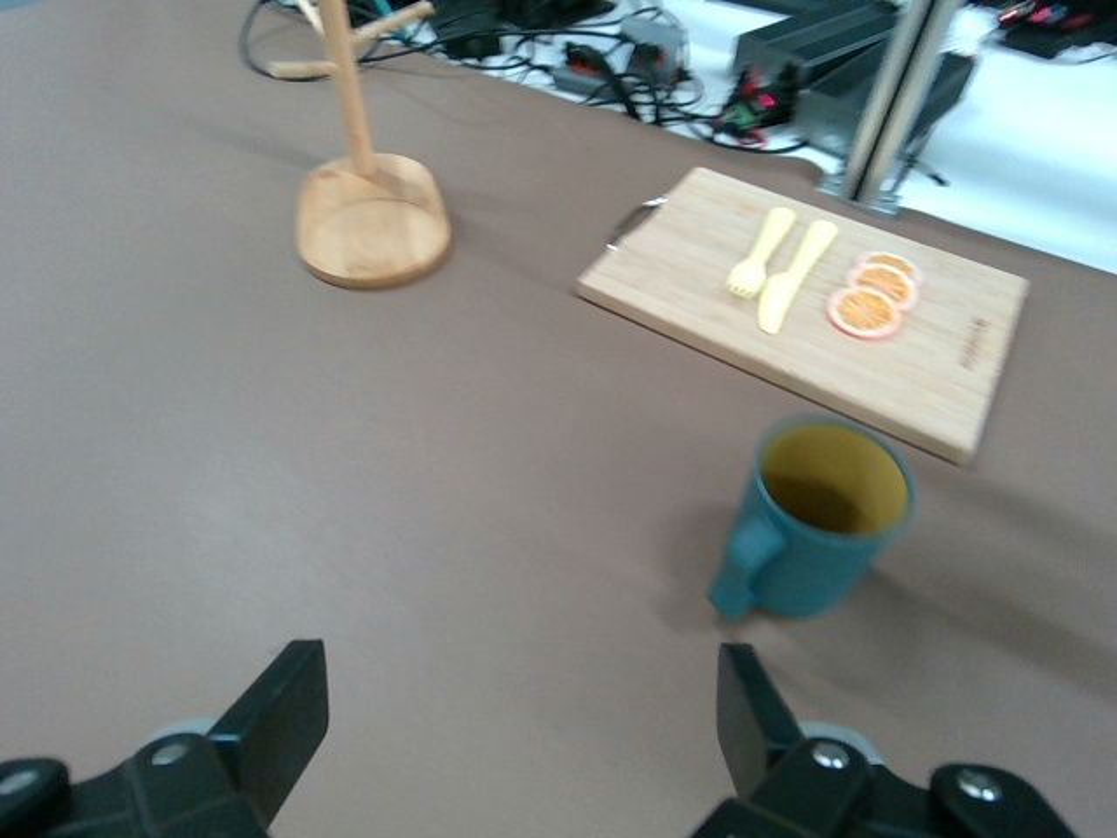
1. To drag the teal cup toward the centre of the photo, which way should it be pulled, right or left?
Left
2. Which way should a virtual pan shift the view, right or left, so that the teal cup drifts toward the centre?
Right
